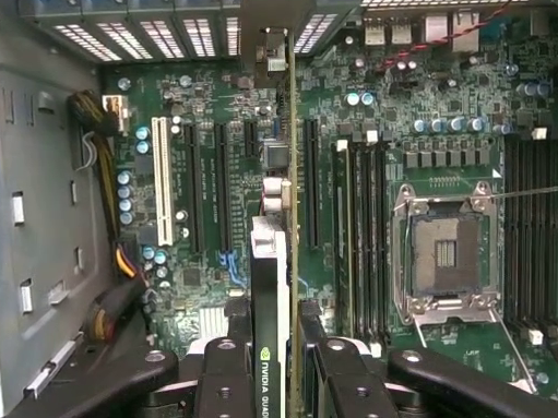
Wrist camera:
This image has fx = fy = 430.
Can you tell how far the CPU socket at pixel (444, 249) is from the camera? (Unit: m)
0.309 m.
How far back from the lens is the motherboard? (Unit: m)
0.304 m.
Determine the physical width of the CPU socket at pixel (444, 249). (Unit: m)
0.079 m.
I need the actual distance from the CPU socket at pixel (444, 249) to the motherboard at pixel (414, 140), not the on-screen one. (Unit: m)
0.082 m.
